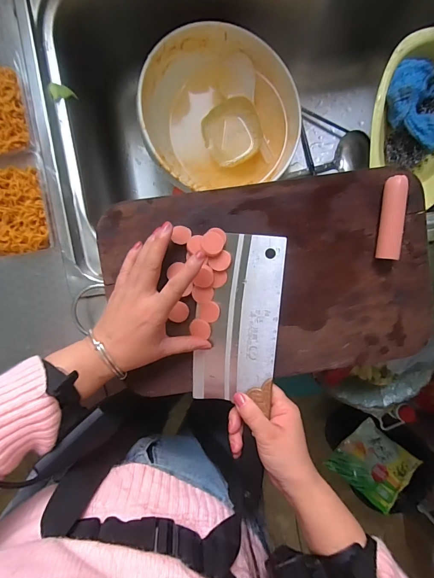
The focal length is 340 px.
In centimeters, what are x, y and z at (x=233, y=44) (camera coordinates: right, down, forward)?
(2.5, -37.4, 52.1)

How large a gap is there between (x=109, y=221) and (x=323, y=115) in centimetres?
44.5

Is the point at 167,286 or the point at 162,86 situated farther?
the point at 162,86

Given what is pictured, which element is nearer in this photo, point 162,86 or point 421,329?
point 421,329

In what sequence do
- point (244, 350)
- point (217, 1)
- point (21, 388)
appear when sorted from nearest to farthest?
point (21, 388), point (244, 350), point (217, 1)

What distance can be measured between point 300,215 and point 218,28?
1.126 ft

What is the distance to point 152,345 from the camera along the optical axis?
33.4 centimetres

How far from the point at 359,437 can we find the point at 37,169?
0.962 meters

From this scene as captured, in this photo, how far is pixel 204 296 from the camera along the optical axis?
36.9 cm

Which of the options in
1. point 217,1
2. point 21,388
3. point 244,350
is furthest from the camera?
point 217,1

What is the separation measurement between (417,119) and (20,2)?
500mm

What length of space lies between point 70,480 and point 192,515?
0.113m

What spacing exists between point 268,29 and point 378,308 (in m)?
0.460

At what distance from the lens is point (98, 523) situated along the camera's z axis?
0.280m

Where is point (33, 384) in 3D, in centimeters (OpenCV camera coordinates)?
(-15.2, 7.9, 28.3)

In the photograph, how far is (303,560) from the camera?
1.023 feet

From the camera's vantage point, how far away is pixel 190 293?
1.215 feet

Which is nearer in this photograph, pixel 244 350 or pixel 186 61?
pixel 244 350

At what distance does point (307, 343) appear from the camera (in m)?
0.386

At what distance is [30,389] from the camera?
0.921 feet

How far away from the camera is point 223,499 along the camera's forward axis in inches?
14.21

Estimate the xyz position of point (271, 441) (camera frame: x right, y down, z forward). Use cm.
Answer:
(5.3, 15.0, 33.8)

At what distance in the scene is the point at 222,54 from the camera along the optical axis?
539 mm
